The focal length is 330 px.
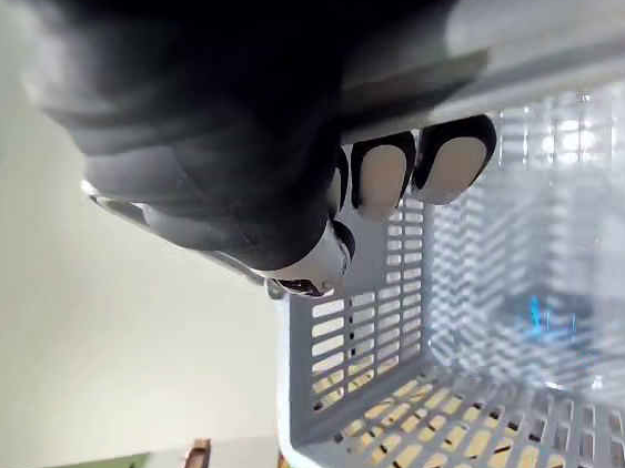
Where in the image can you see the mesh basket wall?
[361,341]

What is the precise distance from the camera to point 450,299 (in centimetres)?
31.7

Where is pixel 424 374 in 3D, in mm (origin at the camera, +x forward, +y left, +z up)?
(304, -105, -131)

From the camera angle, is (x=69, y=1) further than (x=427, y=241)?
No

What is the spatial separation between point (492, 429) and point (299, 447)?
0.468ft

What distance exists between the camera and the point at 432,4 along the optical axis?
0.178 ft

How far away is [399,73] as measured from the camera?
6.3cm

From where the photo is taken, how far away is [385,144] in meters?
0.088

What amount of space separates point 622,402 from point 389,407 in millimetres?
166

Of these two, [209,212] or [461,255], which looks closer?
[209,212]

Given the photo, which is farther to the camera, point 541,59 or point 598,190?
point 598,190

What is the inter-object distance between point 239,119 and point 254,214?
0.020m

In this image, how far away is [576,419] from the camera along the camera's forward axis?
8.77 inches

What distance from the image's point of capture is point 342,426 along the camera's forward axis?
0.252 meters

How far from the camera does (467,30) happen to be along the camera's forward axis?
55mm

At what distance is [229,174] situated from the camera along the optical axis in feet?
0.191

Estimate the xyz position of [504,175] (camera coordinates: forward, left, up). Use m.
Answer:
(0.281, -0.161, 0.049)

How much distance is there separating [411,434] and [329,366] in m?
0.079
